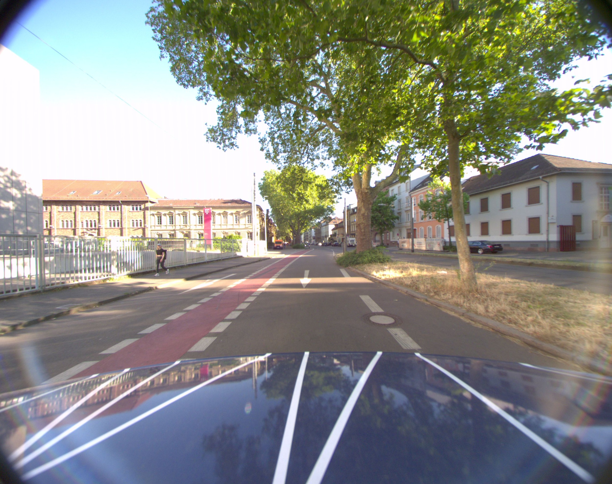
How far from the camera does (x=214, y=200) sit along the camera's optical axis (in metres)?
52.9

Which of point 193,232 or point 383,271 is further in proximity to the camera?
point 193,232

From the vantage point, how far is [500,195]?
2700cm

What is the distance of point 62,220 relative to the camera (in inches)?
1808

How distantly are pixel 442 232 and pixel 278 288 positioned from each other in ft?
124

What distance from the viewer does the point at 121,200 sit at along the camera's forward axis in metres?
46.6

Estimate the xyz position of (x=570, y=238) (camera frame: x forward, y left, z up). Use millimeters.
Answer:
(21644, -26559, 606)

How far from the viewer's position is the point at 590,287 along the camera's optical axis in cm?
735

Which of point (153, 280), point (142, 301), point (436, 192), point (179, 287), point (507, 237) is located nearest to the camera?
point (142, 301)

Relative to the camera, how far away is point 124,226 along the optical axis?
47.2m

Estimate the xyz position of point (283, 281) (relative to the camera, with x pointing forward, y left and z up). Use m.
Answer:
(9.56, 1.06, -1.65)

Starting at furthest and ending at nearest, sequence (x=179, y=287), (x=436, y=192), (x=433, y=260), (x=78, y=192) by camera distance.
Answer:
(x=78, y=192) > (x=436, y=192) > (x=433, y=260) > (x=179, y=287)

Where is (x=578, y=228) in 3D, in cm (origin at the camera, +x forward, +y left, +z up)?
(2186, -2757, 158)

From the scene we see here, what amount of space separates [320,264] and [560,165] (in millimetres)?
29014

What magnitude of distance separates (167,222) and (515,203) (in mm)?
60363

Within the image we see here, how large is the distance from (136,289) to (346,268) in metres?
9.97

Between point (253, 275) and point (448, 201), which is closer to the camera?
point (253, 275)

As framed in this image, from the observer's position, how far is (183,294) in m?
7.94

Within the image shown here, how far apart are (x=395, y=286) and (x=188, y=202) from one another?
180 ft

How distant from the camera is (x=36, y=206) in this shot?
79.8 ft

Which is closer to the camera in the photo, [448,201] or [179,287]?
[179,287]

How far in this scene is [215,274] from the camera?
1321 centimetres

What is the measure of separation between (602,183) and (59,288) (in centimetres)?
4201
